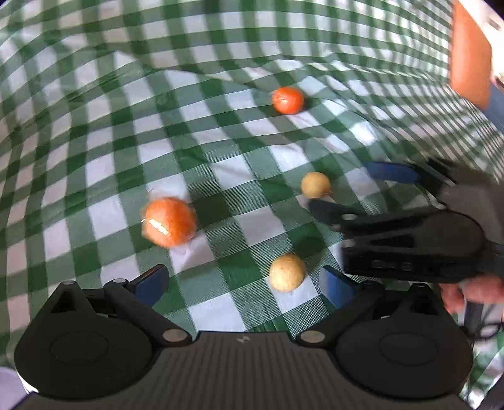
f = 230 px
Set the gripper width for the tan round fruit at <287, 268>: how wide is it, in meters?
About 0.025 m across.
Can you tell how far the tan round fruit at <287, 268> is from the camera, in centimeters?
Looks like 15.5 cm.
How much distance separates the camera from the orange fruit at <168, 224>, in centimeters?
Maybe 15.6 cm.
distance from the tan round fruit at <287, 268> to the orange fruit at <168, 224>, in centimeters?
8.7 cm
